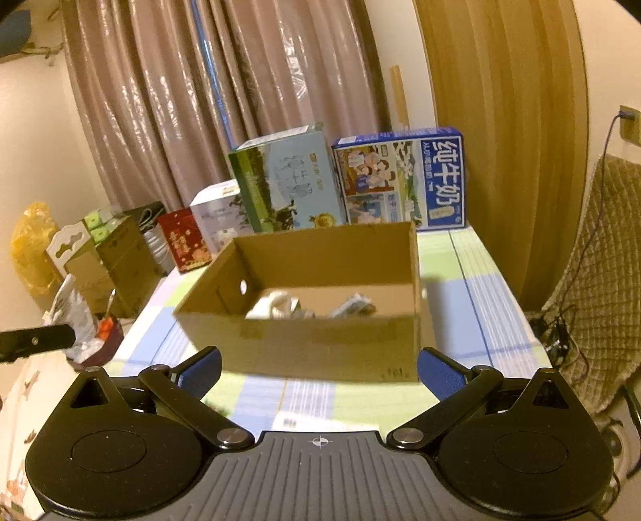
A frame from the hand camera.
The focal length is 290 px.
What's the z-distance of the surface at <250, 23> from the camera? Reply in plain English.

The surface at <250, 23> lies at roughly 104.3 cm from the camera.

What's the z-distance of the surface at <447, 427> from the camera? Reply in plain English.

The surface at <447, 427> lies at roughly 5.9 cm from the camera.

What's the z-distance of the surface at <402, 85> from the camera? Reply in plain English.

The surface at <402, 85> lies at roughly 82.4 cm from the camera.

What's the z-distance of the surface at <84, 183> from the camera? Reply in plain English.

The surface at <84, 183> lies at roughly 153.5 cm from the camera.

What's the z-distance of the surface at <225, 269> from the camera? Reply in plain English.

The surface at <225, 269> lies at roughly 51.7 cm from the camera.

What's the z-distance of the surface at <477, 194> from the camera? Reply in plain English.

The surface at <477, 194> lies at roughly 68.5 cm from the camera.

